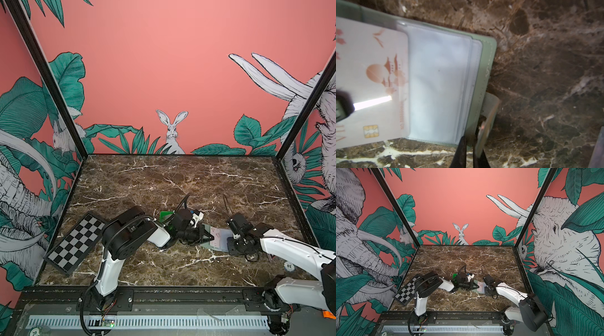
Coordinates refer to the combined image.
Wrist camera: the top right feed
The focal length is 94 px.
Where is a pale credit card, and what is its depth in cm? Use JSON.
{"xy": [372, 72], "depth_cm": 7.0}
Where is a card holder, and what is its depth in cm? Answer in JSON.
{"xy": [486, 58], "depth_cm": 7.8}
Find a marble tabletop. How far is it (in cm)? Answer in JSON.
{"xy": [546, 72], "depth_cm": 8.4}
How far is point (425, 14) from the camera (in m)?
0.074
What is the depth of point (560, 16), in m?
0.073
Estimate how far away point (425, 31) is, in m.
0.072
